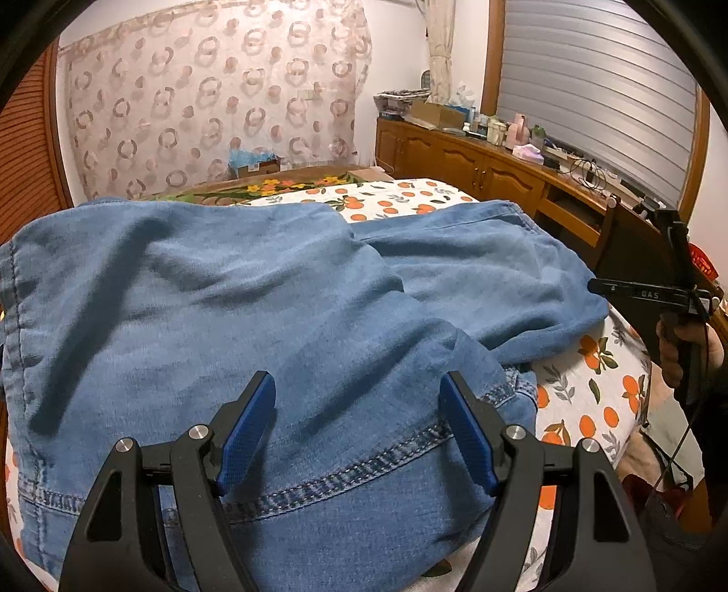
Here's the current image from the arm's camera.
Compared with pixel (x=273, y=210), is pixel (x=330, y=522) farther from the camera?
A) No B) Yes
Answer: A
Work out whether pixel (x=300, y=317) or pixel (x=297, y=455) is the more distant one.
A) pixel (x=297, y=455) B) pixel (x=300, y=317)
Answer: B
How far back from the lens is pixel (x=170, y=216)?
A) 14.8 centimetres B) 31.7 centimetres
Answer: A
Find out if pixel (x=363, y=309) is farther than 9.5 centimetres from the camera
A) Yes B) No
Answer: A
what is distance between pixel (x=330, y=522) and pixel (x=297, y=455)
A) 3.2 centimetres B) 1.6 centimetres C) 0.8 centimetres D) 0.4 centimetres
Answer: A
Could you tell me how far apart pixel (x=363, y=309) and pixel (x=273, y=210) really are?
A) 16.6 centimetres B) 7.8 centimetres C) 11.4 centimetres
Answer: C
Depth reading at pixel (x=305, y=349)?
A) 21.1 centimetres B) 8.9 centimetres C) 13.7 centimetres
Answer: C
